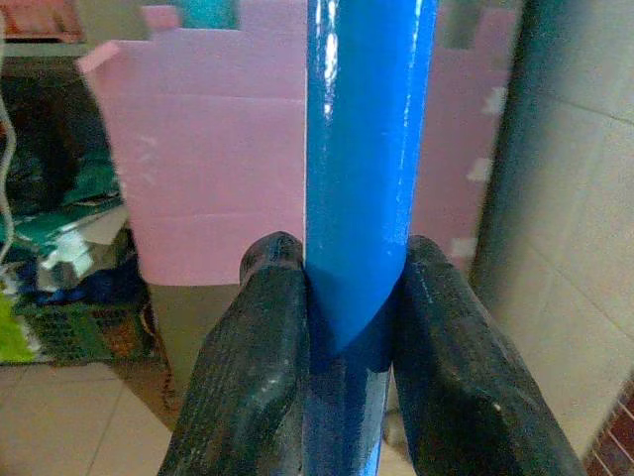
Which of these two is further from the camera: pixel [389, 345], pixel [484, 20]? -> Pixel [484, 20].
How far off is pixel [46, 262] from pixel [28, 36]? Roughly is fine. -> 41 cm.
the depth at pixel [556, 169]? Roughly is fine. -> 60 cm.
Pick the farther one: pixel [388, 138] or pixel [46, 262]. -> Pixel [46, 262].
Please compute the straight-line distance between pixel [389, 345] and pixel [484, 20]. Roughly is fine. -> 56 cm.
